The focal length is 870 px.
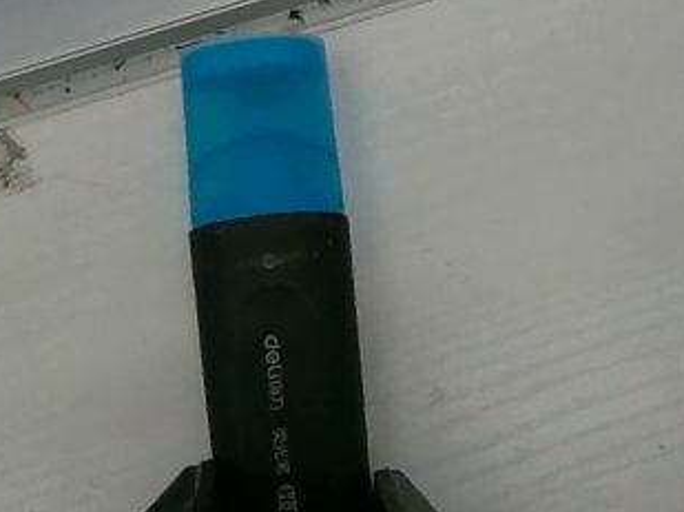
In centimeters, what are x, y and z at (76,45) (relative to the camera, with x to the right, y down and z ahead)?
(-5.4, -4.2, 17.9)

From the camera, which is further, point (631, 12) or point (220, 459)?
point (631, 12)

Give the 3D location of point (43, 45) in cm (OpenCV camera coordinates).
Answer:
(-6.1, -4.2, 17.9)

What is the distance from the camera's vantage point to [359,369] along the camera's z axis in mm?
144

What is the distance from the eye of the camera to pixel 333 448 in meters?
0.136

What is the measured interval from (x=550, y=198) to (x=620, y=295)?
0.071 ft

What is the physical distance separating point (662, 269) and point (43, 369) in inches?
4.49

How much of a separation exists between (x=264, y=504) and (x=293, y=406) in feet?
0.053

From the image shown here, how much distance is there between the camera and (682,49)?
16.9cm

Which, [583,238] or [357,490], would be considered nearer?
[357,490]

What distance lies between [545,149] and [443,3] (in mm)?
34

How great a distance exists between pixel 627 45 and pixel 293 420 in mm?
95

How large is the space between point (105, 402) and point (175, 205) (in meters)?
0.039

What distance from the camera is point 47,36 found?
7.07 inches

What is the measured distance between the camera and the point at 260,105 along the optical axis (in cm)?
14.3

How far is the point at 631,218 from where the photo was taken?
0.162 metres

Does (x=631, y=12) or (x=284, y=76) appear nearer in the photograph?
(x=284, y=76)

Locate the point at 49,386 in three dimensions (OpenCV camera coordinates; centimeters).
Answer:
(-5.3, 2.4, 15.5)

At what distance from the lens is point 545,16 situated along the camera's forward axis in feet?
0.561

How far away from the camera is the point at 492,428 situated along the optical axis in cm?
15.3

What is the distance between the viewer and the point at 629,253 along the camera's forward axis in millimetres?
160
